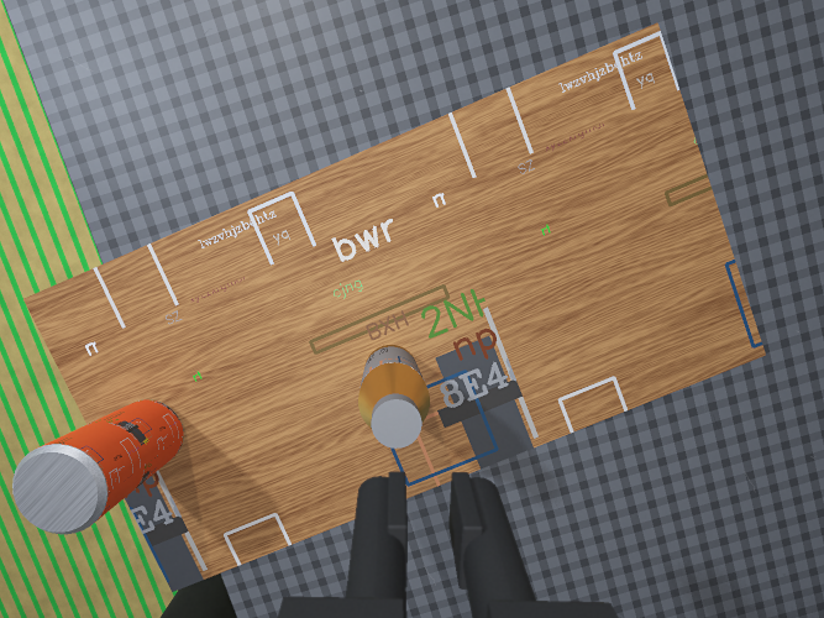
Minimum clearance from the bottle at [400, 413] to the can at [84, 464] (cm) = 18.3
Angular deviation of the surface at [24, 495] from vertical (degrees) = 90
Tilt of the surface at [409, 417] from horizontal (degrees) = 0
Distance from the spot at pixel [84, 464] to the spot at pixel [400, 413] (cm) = 22.3
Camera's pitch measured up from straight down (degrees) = 5
